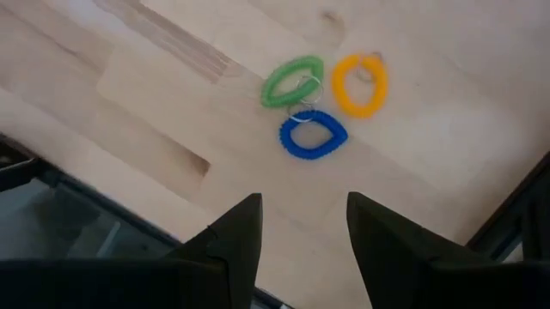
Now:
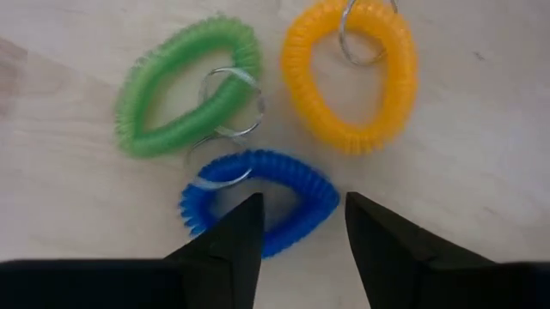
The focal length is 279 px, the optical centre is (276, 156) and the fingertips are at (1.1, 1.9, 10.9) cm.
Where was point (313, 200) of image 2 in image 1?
[337, 136]
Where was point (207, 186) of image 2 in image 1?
[296, 120]
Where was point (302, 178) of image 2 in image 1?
[333, 125]
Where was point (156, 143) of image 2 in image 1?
[275, 103]
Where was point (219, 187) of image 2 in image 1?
[300, 121]
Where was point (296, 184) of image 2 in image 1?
[330, 127]
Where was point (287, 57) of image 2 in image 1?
[334, 74]
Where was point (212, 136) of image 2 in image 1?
[299, 102]
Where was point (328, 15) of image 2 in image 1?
[353, 60]
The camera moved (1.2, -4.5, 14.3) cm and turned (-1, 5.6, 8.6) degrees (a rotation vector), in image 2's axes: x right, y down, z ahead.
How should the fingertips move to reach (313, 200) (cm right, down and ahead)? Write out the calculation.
Match in image 1: (337, 136)
Lens distortion: small
With the camera's turn undone = (337, 136) rotated by (1, -5.6, -8.6) degrees = (305, 125)
Shift in y = 125 − 200 = -75 px
Pixels from centre = 125 − 156 = -31 px
Depth = (focal length × move down − pixels from centre × move ahead) / shift = (279 × (-4.5) − (-31) × 14.3) / (-75) = (-1255.5 − (-443.3)) / (-75) = -812.2 / (-75) = 10.8 cm
Right of the camera = (x − centre x) × depth / focal length = (313 − 276) × 10.8 / 279 = 1.4 cm
Down from the camera = (y − centre y) × depth / focal length = (200 − 156) × 10.8 / 279 = 1.7 cm
Offset = (right, down, depth) − fingertips = (1.4, 1.7, 10.8) − (1.1, 1.9, 10.9) = (0.3, -0.2, -0.1) cm
Is that point where the fingertips would close? yes
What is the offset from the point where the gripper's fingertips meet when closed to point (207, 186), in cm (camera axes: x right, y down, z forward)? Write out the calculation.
Match in image 1: (296, 120)
Lens distortion: small
With the camera's turn undone = (296, 120) rotated by (1, -5.6, -8.6) degrees = (263, 115)
Shift in y = 115 − 186 = -71 px
Pixels from centre = 115 − 156 = -41 px
Depth = (focal length × move down − pixels from centre × move ahead) / shift = (279 × (-4.5) − (-41) × 14.3) / (-71) = (-1255.5 − (-586.3)) / (-71) = -669.2 / (-71) = 9.4 cm
Right of the camera = (x − centre x) × depth / focal length = (207 − 276) × 9.4 / 279 = -2.3 cm
Down from the camera = (y − centre y) × depth / focal length = (186 − 156) × 9.4 / 279 = 1.0 cm
Offset = (right, down, depth) − fingertips = (-2.3, 1.0, 9.4) − (1.1, 1.9, 10.9) = (-3.4, -0.9, -1.5) cm
Is that point where the fingertips would close? maybe
